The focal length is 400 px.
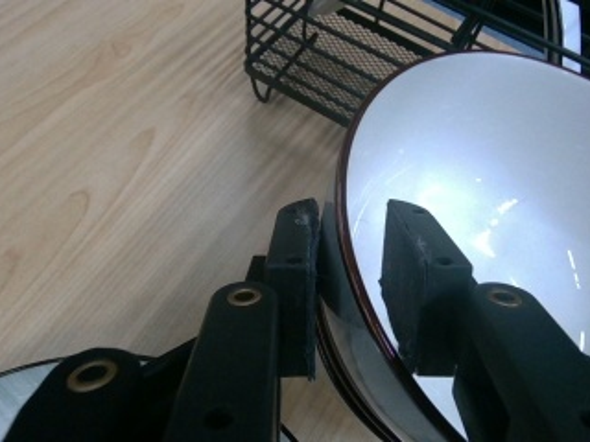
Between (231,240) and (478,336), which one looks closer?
(478,336)

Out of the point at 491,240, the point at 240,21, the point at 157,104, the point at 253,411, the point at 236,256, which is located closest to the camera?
the point at 253,411

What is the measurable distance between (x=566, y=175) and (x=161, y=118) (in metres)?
0.21

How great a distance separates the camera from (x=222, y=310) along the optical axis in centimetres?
6.9

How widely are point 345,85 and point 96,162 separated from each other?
0.512 feet

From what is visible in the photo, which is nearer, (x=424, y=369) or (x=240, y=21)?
(x=424, y=369)

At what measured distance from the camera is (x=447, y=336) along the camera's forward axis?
0.08 metres

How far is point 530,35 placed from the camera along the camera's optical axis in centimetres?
16.1

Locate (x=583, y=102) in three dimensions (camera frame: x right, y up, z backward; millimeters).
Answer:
(116, 48, -155)

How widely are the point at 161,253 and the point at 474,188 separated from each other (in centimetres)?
15.2

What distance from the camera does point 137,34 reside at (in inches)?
10.47

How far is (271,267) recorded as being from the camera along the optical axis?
0.08 meters

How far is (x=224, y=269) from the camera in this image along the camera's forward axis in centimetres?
19.9

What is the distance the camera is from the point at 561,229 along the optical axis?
0.572ft

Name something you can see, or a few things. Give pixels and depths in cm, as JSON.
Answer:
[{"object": "top bowl", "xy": [552, 185], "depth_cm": 17.2}]

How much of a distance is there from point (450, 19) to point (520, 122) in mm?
183

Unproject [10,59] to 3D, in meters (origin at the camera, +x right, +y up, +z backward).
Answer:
(-0.170, 0.097, -0.246)

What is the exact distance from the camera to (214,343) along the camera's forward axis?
0.200 ft
